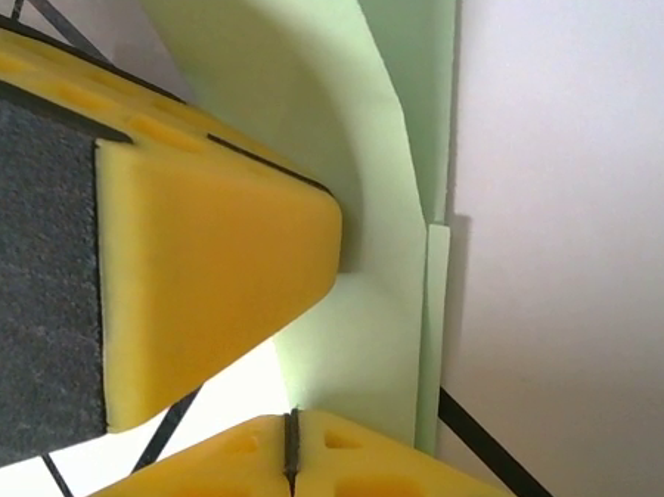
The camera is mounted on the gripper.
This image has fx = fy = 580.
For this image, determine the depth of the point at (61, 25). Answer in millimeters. 131 millimeters.
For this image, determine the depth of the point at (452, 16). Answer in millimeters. 81 millimeters.
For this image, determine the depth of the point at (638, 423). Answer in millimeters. 76 millimeters.
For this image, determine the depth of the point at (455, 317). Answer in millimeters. 87 millimeters.
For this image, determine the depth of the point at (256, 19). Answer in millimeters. 98 millimeters.
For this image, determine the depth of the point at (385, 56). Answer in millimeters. 87 millimeters.
